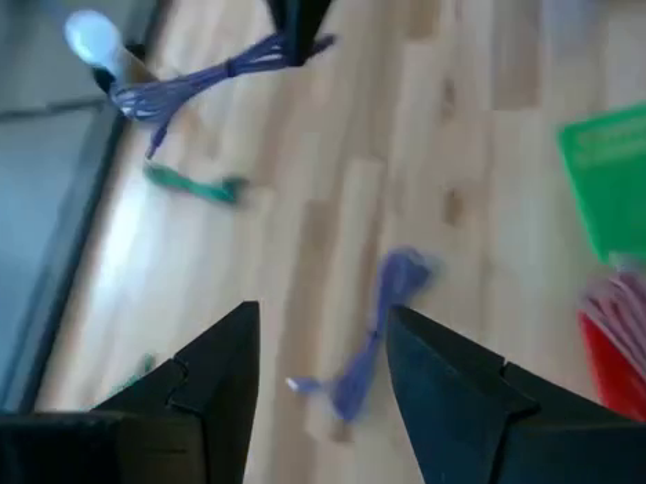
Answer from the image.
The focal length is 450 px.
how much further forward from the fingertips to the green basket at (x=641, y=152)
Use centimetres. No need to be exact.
~27 cm
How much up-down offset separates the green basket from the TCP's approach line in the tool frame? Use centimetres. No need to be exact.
up 1 cm
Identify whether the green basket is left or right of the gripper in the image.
right
